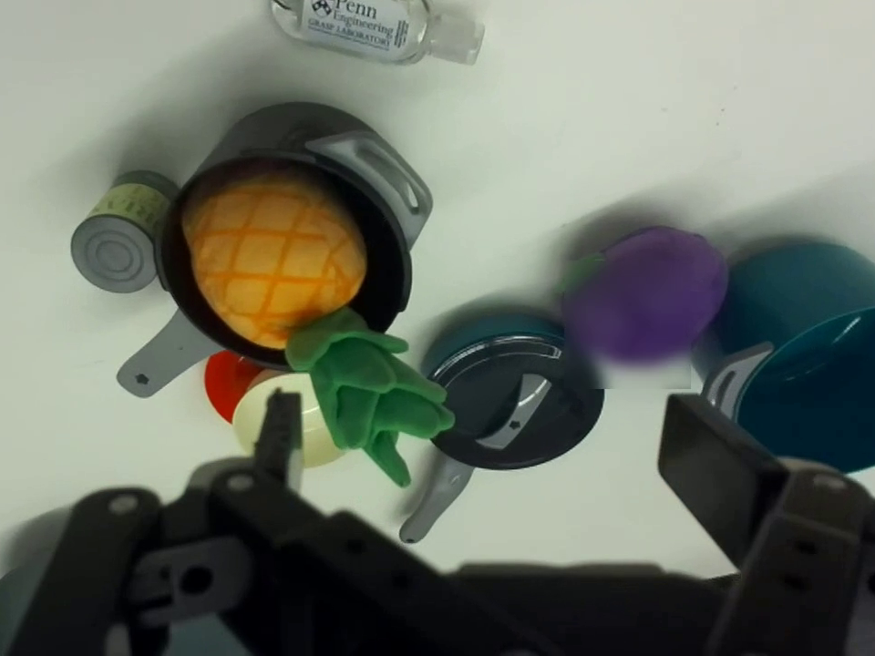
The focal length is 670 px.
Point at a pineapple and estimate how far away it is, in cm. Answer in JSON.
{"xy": [275, 259], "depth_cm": 28.4}
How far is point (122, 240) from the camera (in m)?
0.324
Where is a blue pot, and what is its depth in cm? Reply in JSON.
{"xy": [811, 282], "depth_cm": 34.2}
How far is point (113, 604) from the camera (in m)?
0.087
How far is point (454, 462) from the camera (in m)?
0.455
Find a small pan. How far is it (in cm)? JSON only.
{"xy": [512, 402], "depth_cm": 40.2}
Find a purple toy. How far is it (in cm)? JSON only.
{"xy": [647, 291], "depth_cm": 34.0}
